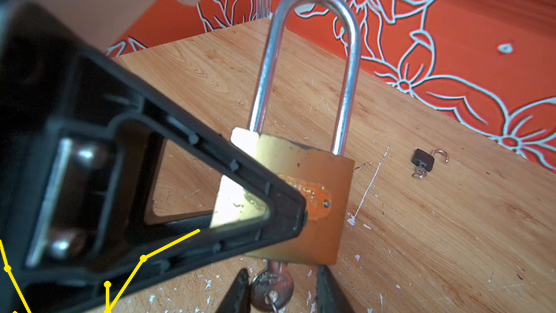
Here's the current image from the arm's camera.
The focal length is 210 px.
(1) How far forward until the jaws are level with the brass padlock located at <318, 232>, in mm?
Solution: ~5 millimeters
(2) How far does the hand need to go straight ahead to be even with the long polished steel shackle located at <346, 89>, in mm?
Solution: ~41 millimeters
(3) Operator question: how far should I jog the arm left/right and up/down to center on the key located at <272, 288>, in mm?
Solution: left 4 millimeters, then down 2 millimeters
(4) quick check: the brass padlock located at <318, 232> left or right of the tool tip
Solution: right
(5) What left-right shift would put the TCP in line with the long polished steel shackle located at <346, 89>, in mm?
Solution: right 32 millimeters
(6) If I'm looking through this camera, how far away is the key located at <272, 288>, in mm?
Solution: ~92 millimeters
